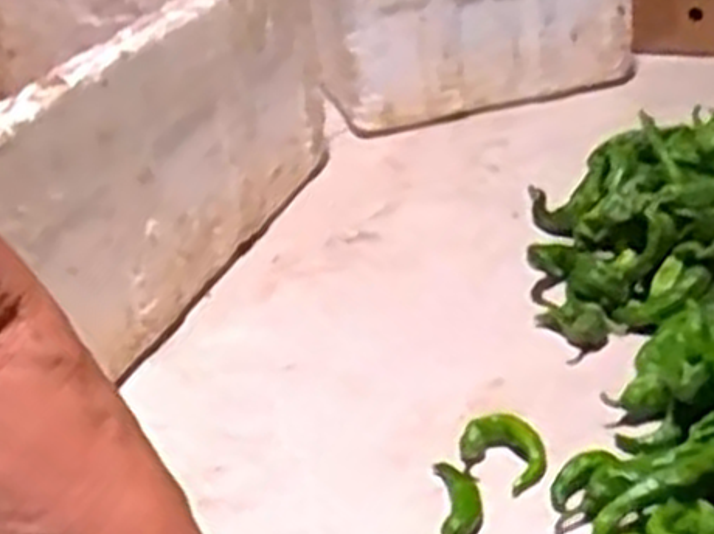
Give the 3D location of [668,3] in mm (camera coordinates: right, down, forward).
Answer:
(377, -319, 1402)

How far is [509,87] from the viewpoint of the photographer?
1330 millimetres

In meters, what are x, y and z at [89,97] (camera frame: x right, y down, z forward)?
(-0.193, -0.123, 0.847)

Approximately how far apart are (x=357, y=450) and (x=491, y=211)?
379 mm

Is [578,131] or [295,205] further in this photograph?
[578,131]

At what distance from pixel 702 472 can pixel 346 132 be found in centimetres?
74.5

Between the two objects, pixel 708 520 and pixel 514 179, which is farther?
pixel 514 179

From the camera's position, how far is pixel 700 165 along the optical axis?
0.959 m

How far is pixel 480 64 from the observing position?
4.315 feet

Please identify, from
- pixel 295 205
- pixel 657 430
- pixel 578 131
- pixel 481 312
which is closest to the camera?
pixel 657 430

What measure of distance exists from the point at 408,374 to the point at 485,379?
0.194 ft

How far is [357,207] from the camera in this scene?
1.158 m

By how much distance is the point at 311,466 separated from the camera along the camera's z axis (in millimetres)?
803

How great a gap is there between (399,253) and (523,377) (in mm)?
233

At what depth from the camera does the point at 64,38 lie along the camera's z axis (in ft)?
4.150

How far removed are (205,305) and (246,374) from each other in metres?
0.143

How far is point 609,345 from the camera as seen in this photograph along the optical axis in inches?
34.75

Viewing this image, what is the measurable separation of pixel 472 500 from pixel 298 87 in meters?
0.569

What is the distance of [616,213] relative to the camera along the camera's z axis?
3.098 feet

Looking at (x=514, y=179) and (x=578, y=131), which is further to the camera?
(x=578, y=131)

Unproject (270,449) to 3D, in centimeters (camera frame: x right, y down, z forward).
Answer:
(-6.0, 12.6, 82.1)

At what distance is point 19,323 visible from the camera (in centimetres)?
37.4

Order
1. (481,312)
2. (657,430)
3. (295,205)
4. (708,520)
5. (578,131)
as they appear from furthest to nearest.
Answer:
(578,131)
(295,205)
(481,312)
(657,430)
(708,520)
